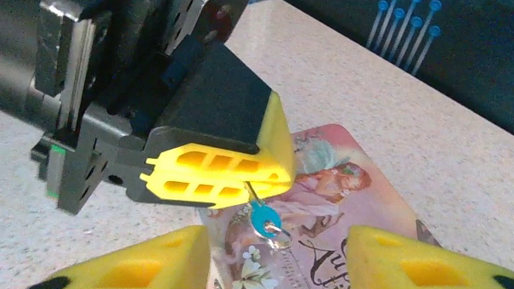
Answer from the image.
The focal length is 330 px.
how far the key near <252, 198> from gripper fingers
1.8 inches
